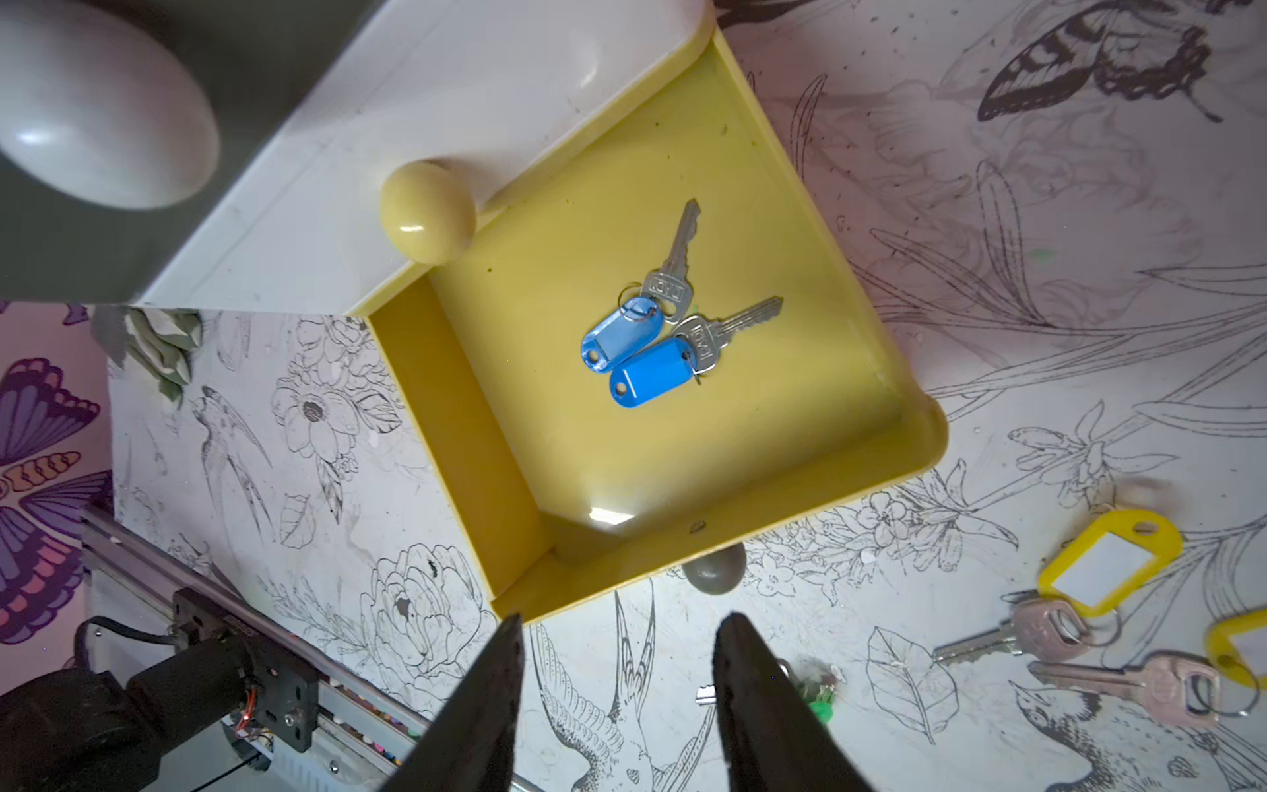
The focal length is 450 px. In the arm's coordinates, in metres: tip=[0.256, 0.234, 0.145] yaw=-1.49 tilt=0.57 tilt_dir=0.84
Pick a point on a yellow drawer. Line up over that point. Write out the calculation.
Yellow drawer: at (685, 472)
Where the gripper would land: (735, 485)
Offset right in the image ≈ -0.025 m
Offset up in the image ≈ 0.003 m
Image right, in the arm's axes = (cos(yaw), sin(yaw)) = (cos(-1.49), sin(-1.49)) = (0.081, -0.997)
Image up, in the arm's axes = (-sin(yaw), cos(yaw)) = (0.997, 0.081)
Move = offset right * image right + offset up * image up = -0.025 * (0.081, -0.997) + 0.003 * (0.997, 0.081) = (0.001, 0.025) m
Goal = tip + move = (0.256, 0.234) + (0.001, 0.025) = (0.257, 0.259) m
Distance to move = sqrt(0.001^2 + 0.025^2) = 0.025 m
Lined up before the move (within 0.02 m)? 0.025 >= 0.02, so no
